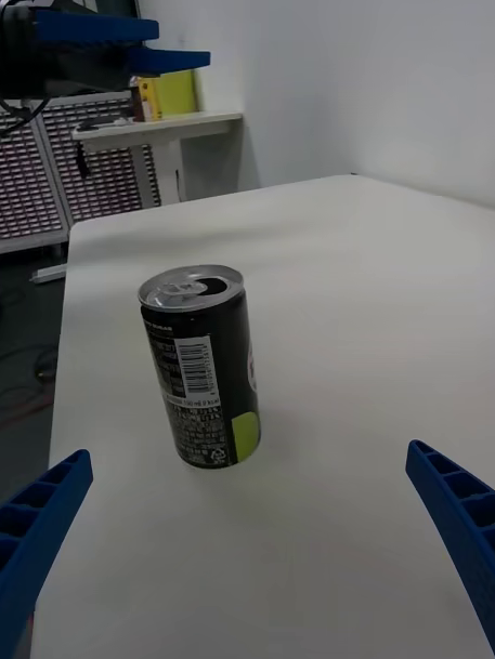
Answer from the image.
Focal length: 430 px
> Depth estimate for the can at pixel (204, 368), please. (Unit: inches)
I'd say 8.0 inches.
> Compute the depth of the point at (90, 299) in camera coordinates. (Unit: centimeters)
It's 47.4 centimeters away.
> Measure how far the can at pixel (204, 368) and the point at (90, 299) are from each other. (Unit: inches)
About 12.4 inches apart.
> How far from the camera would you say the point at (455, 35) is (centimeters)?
63.1 centimeters or so.
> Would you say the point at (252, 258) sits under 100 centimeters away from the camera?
yep
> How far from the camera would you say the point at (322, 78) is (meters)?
Roughly 0.997 meters.
